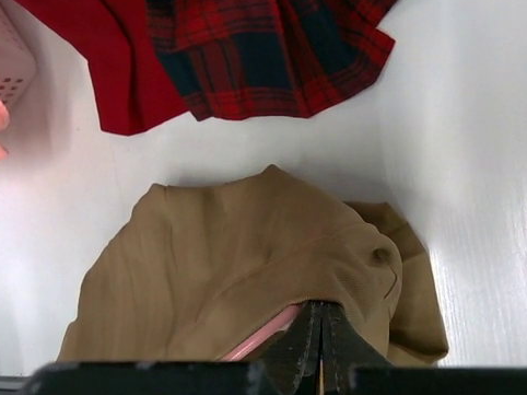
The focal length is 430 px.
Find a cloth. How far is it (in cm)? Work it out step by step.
Location: (259, 46)
Edges: (155, 48), (390, 48)
Span in the image = 390 − 155 = 235 px
Real span ≈ 18.5 cm
Distance from the camera = focal length × real span / span in the image = 430 × 18.5 / 235 = 33.9 cm
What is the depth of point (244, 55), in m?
0.331
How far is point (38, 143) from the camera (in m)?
0.457
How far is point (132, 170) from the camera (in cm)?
42.0
